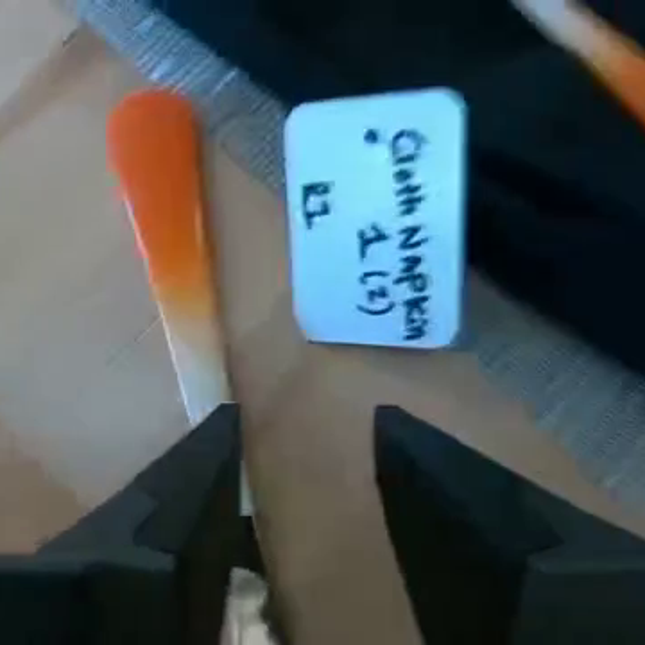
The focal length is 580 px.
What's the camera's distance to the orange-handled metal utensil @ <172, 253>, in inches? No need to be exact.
5 in.
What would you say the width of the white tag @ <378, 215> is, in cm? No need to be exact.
About 4 cm, judging by the image.
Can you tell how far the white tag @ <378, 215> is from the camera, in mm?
Roughly 118 mm.
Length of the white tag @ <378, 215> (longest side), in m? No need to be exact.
I'd put the white tag @ <378, 215> at 0.05 m.
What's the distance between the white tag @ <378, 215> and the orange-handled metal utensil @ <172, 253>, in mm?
Roughly 49 mm.
